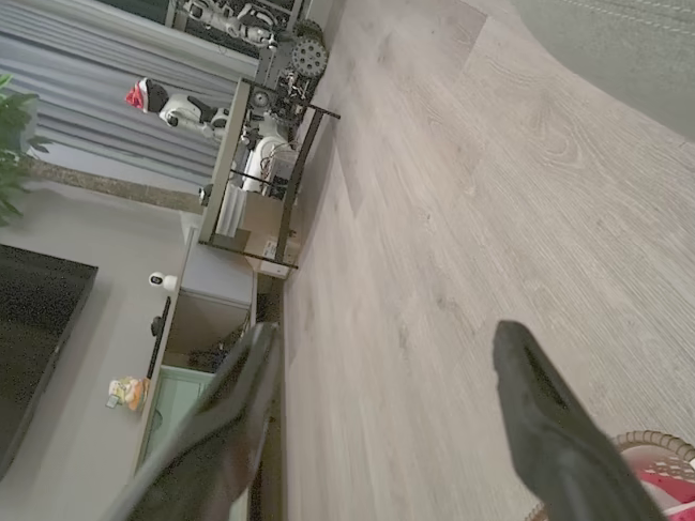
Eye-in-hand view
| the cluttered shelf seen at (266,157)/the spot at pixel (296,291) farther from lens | cluttered shelf seen at (266,157) |
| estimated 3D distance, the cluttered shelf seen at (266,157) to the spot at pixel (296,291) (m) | 1.09 |
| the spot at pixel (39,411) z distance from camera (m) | 2.08 |
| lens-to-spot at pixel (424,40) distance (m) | 1.59 |
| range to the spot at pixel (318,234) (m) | 2.25 |
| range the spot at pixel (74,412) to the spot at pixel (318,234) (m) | 1.16 |
